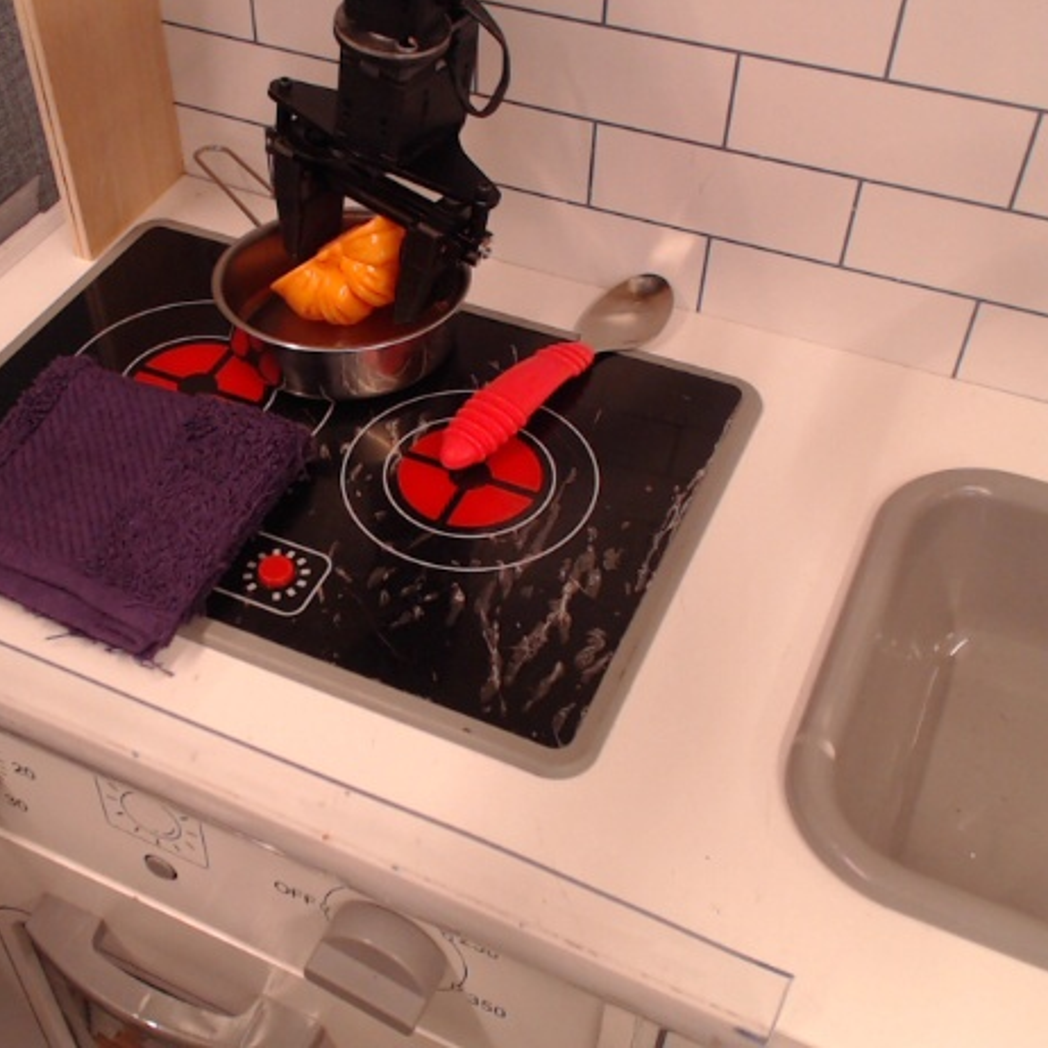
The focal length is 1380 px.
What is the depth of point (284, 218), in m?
0.539
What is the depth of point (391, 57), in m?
0.457
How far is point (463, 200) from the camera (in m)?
0.498
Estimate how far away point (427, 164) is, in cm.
49.2
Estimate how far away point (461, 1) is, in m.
0.462
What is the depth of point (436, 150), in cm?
49.9
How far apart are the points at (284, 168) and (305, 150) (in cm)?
1.0
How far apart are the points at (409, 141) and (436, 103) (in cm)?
1.7
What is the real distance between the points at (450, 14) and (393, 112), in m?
0.040
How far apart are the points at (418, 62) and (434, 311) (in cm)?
9.6
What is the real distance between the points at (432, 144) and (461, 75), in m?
0.026
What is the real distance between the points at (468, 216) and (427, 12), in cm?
7.2
